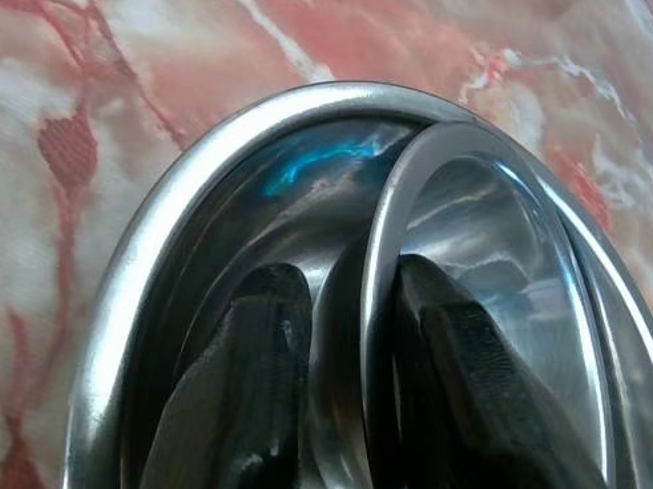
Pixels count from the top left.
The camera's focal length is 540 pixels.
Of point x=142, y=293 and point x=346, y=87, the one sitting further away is point x=346, y=87.
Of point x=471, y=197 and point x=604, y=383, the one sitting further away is point x=604, y=383.
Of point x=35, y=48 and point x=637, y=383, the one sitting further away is point x=637, y=383.
